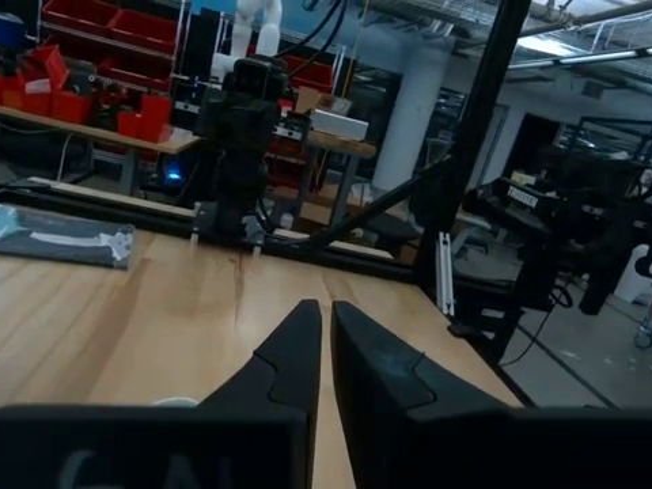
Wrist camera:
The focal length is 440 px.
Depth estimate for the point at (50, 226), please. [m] Roughly 0.639 m.
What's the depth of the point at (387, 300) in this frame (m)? 0.765 m from the camera.
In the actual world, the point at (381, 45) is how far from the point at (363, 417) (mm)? Best guess: 5767 mm.
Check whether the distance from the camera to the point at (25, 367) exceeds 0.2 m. Yep
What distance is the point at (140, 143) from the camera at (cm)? 237.1 cm or so.
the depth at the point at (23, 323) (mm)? Depth: 404 mm.
